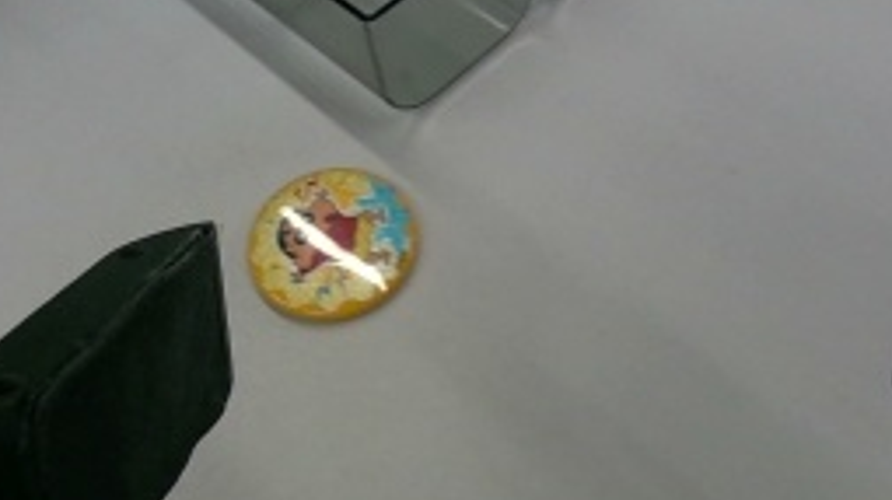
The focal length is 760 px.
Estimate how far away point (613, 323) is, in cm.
18.5
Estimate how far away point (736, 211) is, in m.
0.200
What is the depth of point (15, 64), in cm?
24.2
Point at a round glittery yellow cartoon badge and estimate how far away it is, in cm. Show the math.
Position in the image: (337, 236)
Opposite edges: (250, 244), (418, 244)
Apparent size = 418 - 250 = 168 px
True size ≈ 4.3 cm
Distance from the camera = focal length × true size / apparent size = 760 × 4.3 / 168 = 19.5 cm
